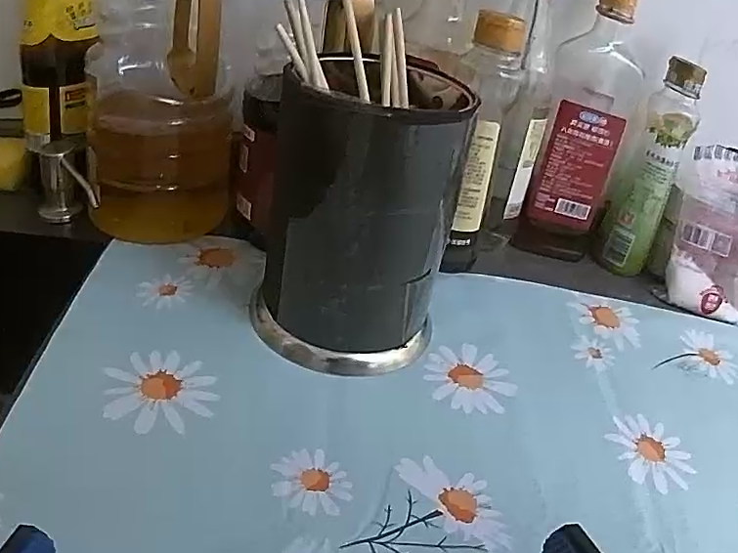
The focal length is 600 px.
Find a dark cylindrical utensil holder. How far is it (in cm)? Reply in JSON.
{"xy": [365, 178], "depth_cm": 28.0}
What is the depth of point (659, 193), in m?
0.436
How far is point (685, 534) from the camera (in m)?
0.287
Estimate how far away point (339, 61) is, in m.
0.325
